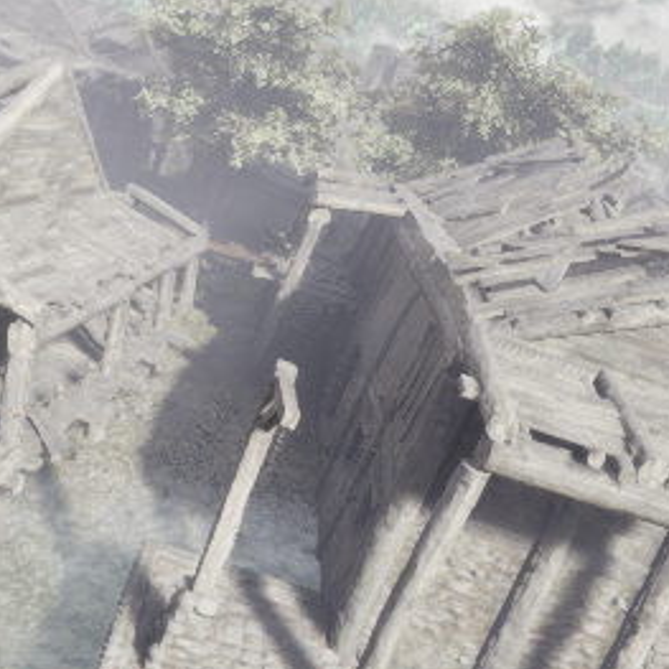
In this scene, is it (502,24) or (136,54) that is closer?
(502,24)

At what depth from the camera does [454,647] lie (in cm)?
1423

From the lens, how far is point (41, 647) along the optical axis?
43.9 ft

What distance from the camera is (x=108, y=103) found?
42089 millimetres

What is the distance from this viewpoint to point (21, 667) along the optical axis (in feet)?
42.2

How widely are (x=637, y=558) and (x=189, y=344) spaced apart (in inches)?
524

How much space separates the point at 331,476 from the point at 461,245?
6.23 meters

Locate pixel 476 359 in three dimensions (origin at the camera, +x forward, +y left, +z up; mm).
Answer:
(11941, -2060, -342)

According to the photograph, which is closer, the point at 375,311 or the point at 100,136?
the point at 375,311

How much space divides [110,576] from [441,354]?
24.4ft

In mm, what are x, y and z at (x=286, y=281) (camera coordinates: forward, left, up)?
(22038, 1340, 1499)

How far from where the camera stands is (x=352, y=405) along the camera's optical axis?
18.1 metres

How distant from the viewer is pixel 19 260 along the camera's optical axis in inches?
581

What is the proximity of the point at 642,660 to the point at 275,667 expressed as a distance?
6291 millimetres

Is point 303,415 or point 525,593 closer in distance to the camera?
point 525,593

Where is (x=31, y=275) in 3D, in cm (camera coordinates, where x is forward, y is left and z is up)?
(1459, 550, 109)

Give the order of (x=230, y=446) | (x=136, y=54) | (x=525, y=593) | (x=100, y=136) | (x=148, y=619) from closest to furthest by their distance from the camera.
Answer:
(x=148, y=619), (x=525, y=593), (x=230, y=446), (x=100, y=136), (x=136, y=54)

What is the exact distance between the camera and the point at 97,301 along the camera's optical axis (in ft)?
53.2

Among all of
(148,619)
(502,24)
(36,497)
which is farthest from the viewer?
(502,24)

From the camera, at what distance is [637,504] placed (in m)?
11.2

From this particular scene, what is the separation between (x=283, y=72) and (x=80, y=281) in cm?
1703

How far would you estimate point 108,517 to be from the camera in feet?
55.0

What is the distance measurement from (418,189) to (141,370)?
33.6ft
